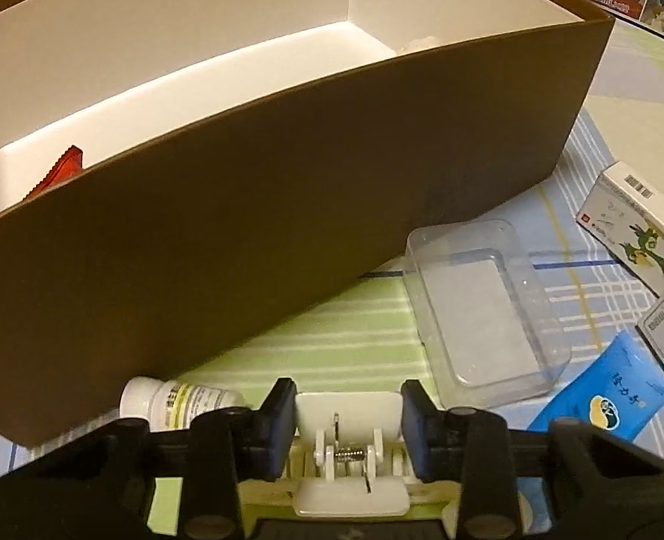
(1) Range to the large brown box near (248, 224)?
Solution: 16.1 centimetres
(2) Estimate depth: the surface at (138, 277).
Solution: 14.9 centimetres
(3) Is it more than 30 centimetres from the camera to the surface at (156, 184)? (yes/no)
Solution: no
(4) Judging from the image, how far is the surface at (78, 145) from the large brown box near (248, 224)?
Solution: 22.0 centimetres
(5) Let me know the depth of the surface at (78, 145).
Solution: 30.1 centimetres
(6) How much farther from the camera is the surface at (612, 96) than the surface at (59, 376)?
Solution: 19.5 centimetres
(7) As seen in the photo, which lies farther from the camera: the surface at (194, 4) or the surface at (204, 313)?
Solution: the surface at (194, 4)
